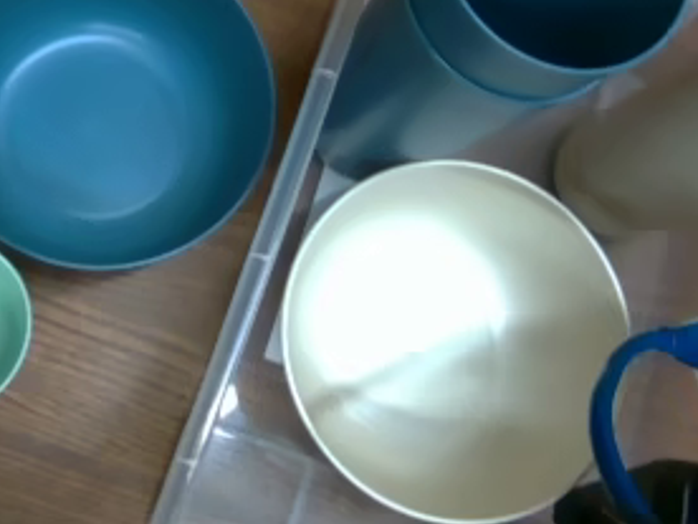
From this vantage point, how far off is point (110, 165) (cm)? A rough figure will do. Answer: 43
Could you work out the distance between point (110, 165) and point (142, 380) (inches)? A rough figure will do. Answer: 5
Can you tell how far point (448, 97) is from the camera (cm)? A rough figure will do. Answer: 33
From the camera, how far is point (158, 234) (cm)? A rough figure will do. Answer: 42
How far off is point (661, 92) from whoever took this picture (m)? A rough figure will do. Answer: 0.42
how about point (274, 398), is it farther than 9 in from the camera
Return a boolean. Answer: True
